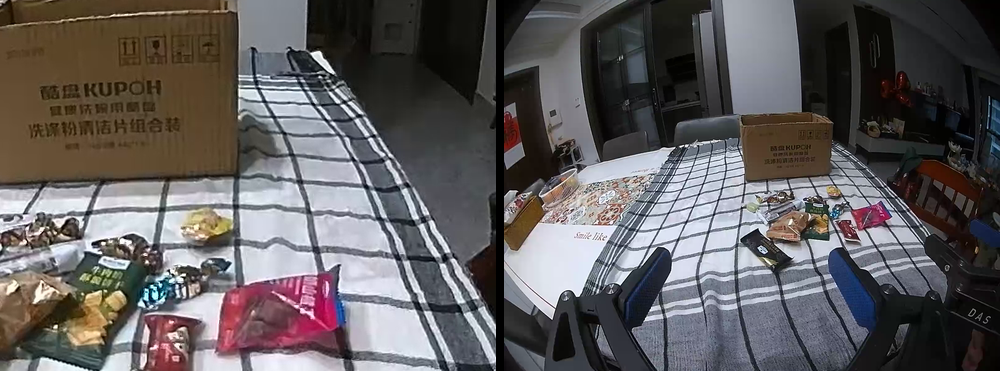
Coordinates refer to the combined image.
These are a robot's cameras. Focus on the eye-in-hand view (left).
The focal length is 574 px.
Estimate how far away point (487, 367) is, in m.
0.30
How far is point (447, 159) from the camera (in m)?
2.21
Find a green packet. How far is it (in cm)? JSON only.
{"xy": [93, 316], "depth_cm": 33.5}
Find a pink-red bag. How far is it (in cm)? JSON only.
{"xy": [283, 316], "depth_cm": 32.4}
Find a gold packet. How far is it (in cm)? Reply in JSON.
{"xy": [10, 311], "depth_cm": 31.2}
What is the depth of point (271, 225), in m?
0.44
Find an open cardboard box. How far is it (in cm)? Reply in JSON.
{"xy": [107, 98], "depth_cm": 46.5}
